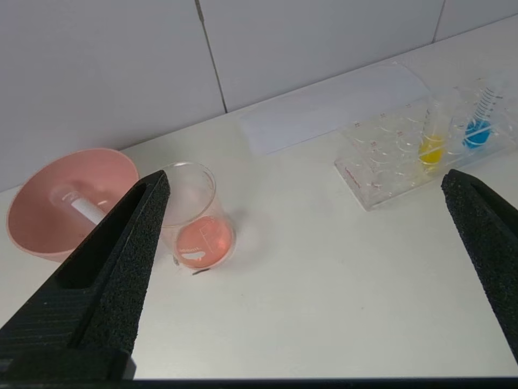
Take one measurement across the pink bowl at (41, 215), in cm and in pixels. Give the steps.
Physical size ≈ 14.6 cm
Opposite edges: (21, 247), (110, 149)
Size in pixels = √((110 − 21)² + (247 − 149)²) = 132 px
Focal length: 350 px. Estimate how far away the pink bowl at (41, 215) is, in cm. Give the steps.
Distance from the camera = focal length × physical size ÷ size in pixels = 350 × 14.6 ÷ 132 = 38.7 cm
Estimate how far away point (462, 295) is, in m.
0.369
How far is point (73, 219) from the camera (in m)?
0.451
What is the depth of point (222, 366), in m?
0.349
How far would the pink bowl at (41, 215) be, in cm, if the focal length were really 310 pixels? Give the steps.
Distance from the camera = focal length × physical size ÷ size in pixels = 310 × 14.6 ÷ 132 = 34.3 cm
